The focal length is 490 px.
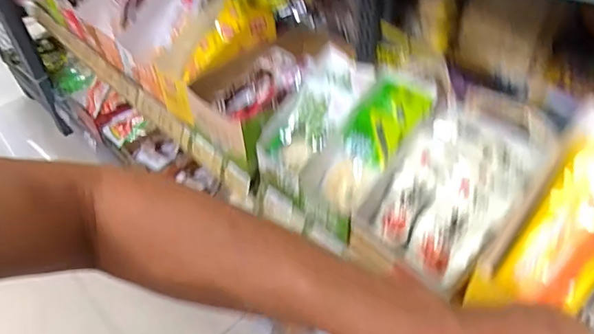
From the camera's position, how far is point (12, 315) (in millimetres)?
1047

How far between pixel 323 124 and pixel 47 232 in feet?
1.424

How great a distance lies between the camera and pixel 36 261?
1.008 ft

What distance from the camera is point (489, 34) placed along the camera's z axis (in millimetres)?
614

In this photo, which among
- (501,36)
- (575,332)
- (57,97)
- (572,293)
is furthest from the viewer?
(57,97)

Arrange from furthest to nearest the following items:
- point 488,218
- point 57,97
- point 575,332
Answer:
point 57,97 → point 488,218 → point 575,332

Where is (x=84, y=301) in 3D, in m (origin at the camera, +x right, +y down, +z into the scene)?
(-0.480, 0.304, 1.103)

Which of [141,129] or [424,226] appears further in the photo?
[141,129]

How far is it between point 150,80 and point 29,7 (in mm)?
650

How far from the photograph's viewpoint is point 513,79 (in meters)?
0.610

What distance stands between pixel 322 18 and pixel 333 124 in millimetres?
378

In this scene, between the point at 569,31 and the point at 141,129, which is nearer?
the point at 569,31

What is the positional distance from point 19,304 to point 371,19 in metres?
0.934

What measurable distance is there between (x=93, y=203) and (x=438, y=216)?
0.380 m

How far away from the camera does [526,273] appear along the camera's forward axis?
489 mm

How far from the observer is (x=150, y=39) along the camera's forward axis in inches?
37.85

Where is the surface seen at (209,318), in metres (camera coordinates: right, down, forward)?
(-0.206, 0.356, 1.144)

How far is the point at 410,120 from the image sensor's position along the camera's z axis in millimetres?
644

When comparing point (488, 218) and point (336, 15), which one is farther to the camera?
point (336, 15)

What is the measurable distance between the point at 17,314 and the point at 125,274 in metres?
0.889

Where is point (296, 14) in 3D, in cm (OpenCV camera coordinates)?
(-0.1, -33.7, 107.8)

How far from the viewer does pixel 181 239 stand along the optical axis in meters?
0.310

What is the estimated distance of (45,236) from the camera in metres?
0.299
